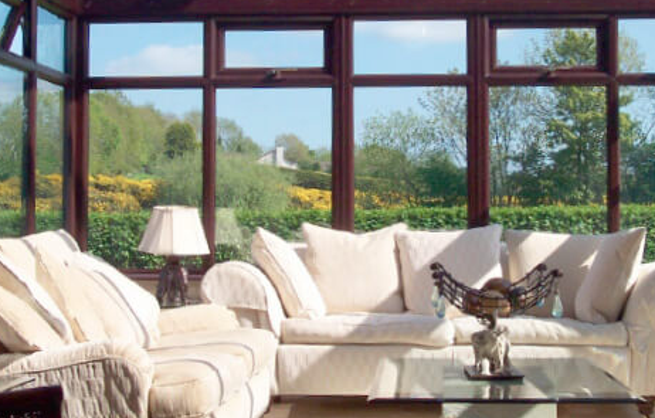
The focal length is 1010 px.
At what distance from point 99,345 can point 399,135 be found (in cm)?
366

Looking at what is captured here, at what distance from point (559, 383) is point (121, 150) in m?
3.91

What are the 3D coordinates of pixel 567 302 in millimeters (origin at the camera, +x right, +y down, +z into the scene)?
(1420, 553, 5924)

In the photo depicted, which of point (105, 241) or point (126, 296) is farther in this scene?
point (105, 241)

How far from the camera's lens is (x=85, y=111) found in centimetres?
682

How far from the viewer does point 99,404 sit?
337cm

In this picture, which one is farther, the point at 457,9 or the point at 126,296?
the point at 457,9

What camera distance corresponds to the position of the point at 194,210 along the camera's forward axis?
6200 millimetres

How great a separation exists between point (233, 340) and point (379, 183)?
8.02 ft

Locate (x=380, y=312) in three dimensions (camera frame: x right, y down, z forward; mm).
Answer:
(323, 622, 6117)

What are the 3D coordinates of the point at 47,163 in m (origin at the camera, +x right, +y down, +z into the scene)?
(-1.74, -0.29, 6.42)

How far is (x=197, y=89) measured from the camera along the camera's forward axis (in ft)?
22.2

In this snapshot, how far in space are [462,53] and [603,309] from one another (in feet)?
6.69

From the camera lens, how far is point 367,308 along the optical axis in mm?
6121

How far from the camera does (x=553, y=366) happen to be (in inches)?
168

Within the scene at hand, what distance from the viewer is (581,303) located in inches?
222

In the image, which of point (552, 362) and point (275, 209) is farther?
point (275, 209)

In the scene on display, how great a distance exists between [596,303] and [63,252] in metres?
2.84

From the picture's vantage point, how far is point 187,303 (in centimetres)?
632

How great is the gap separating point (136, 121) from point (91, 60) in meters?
0.51

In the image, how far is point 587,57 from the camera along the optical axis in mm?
6594
